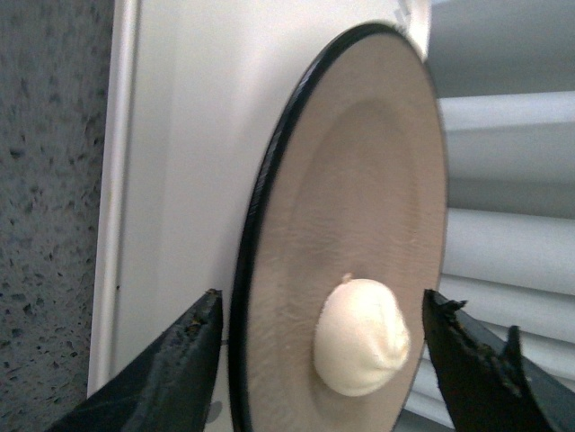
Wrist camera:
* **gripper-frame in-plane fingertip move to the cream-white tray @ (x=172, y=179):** Left by 5 centimeters; up by 2 centimeters
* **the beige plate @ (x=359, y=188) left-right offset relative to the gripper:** Right by 3 centimeters
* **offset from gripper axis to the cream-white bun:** Right by 3 centimeters; down by 6 centimeters
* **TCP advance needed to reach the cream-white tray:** 4 centimeters
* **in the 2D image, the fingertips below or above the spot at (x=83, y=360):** Above
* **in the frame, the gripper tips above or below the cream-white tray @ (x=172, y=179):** Below
